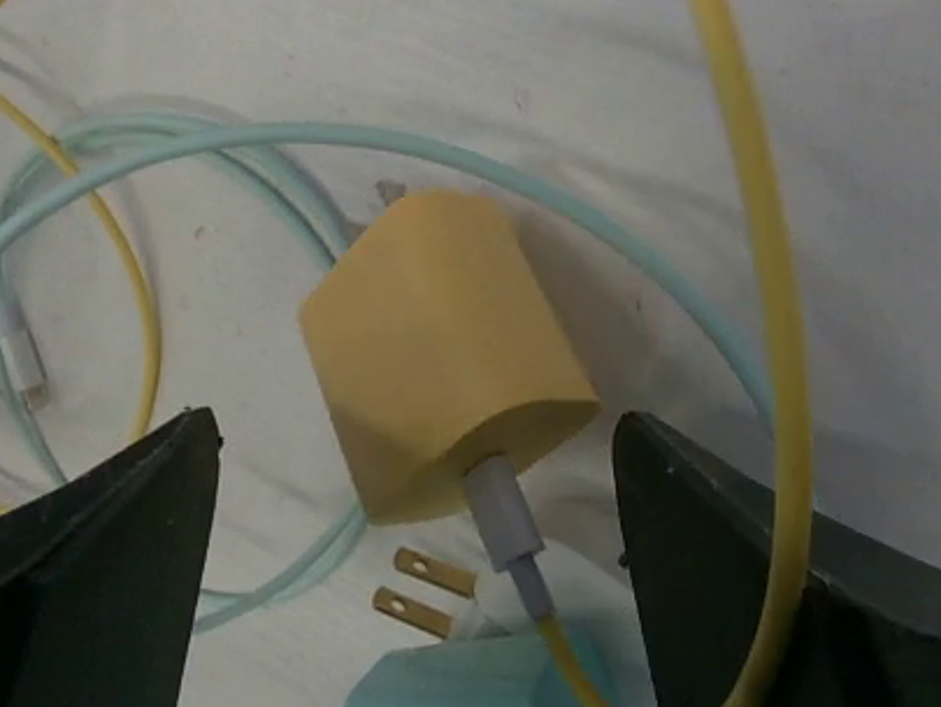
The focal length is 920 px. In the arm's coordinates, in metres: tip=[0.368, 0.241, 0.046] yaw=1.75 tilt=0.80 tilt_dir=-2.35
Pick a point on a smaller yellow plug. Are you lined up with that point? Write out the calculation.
Smaller yellow plug: pixel (442, 356)
Spot straight below the gripper: (414, 433)
Gap right in the picture ≈ 0.009 m
Gap up in the picture ≈ 0.017 m
Picture right, in the arm's axes = (cos(yaw), sin(yaw)) = (cos(1.75), sin(1.75)) = (-0.178, 0.984)
Picture up, in the arm's axes = (-sin(yaw), cos(yaw)) = (-0.984, -0.178)
Move = gap right * picture right + gap up * picture up = 0.009 * (-0.178, 0.984) + 0.017 * (-0.984, -0.178) = (-0.018, 0.006) m
Goal = tip + move = (0.368, 0.241) + (-0.018, 0.006) = (0.350, 0.247) m
Length of the move = sqrt((-0.018)^2 + 0.006^2) = 0.019 m
Lined up (within 0.02 m)? 0.019 < 0.02, so yes
